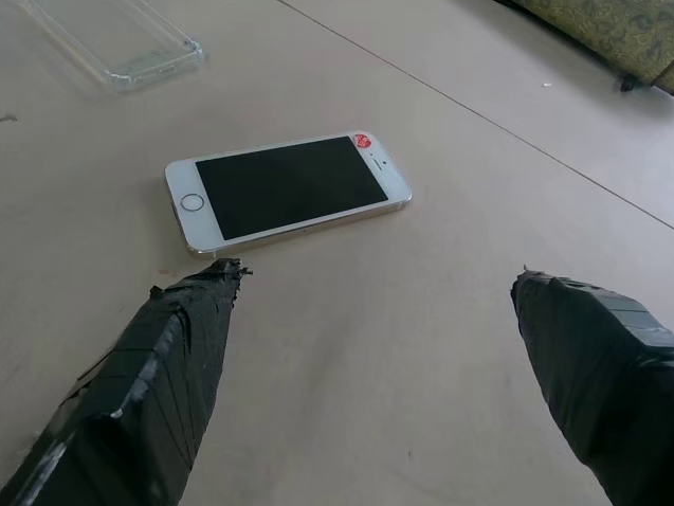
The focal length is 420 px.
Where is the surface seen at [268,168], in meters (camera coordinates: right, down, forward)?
(-0.035, -0.043, 0.211)

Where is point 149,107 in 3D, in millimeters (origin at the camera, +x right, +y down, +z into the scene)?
(-105, -82, 231)

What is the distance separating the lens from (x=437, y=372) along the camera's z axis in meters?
0.170

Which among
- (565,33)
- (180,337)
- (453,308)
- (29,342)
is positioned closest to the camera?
(180,337)

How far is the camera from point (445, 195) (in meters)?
0.238

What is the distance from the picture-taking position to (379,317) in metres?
0.181

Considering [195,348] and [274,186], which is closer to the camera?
[195,348]

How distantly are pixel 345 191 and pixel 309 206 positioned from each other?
0.023 metres

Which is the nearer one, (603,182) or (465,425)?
(465,425)

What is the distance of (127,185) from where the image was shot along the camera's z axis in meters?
0.197

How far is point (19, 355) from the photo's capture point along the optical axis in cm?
14.4

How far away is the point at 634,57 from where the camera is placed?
362 millimetres

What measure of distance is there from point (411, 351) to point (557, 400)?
0.302ft

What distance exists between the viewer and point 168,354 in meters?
0.064

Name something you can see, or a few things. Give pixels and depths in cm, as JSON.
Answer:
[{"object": "phone", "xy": [284, 191], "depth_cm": 20.6}]

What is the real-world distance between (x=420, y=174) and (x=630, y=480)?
197 millimetres

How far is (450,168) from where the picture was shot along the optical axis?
0.252 m

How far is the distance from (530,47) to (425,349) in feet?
1.078
